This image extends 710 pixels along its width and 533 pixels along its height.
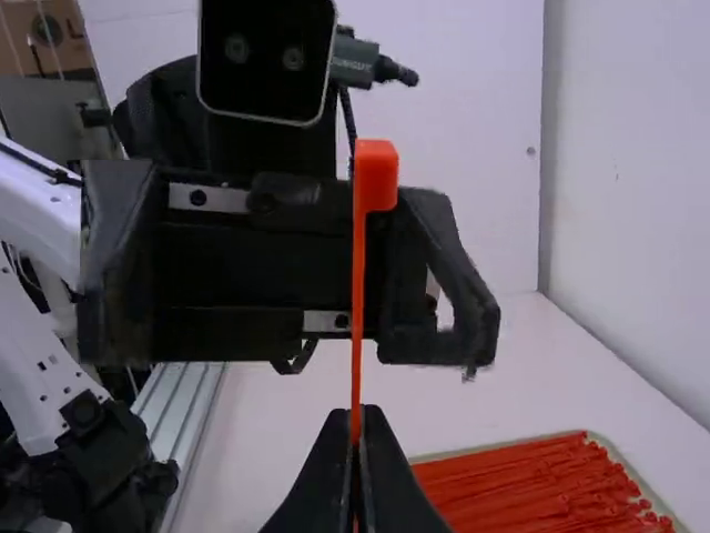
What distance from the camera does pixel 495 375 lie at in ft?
2.28

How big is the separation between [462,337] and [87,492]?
411 mm

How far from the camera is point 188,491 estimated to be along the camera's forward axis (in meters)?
0.54

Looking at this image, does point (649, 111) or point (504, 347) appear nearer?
point (649, 111)

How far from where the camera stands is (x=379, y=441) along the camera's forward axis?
74mm

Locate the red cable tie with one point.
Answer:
[355,300]

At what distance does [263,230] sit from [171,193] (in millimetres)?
33

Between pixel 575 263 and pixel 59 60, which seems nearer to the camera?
pixel 575 263

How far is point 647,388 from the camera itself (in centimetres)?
63.0

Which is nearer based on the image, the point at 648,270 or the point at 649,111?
the point at 649,111

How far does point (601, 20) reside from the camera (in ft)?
2.19

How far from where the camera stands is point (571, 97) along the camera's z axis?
76.7 cm

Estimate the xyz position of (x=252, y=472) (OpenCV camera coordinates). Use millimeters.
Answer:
(-135, 261, 563)

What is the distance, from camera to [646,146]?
0.62 metres

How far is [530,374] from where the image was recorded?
68.7 centimetres

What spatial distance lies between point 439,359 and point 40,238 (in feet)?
0.89

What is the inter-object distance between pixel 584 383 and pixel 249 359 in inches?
25.33

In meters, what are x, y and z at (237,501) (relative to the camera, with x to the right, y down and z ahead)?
(-0.143, 0.278, 0.523)
